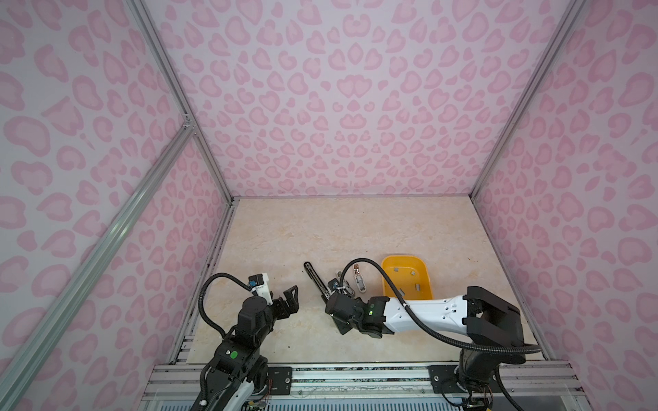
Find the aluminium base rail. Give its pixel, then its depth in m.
(534, 384), 0.745 m
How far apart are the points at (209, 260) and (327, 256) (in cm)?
49.3
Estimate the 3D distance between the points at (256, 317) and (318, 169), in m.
0.722
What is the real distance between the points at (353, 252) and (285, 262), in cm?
27.4
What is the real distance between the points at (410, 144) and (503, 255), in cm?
60.8
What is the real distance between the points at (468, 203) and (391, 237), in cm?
44.5
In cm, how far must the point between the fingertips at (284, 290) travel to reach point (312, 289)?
14.9
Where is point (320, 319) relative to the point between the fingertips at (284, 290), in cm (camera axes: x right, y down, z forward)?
11.0, 11.4, 5.5
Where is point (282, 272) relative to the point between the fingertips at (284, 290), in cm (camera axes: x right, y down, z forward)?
-4.1, -2.1, 17.1
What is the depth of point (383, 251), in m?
1.040
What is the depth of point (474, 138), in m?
1.040
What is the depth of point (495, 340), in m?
0.425
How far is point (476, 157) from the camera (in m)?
1.111
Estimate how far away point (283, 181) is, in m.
1.198
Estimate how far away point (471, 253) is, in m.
1.033
